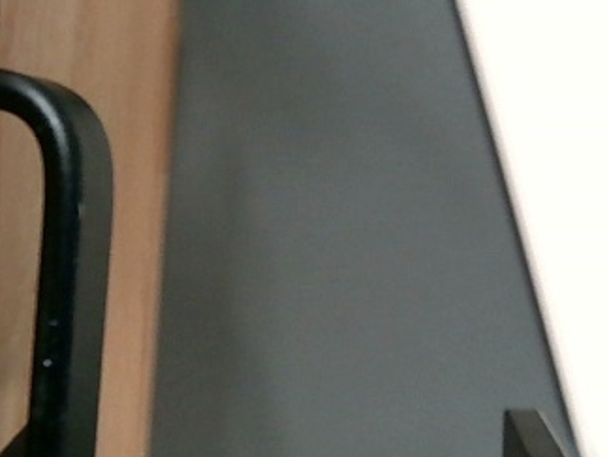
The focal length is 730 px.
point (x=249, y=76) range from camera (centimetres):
39.4
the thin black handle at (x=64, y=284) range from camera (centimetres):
12.5
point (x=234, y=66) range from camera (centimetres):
39.6
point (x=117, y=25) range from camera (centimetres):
24.8
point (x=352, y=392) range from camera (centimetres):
39.7
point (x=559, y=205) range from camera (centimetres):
36.2
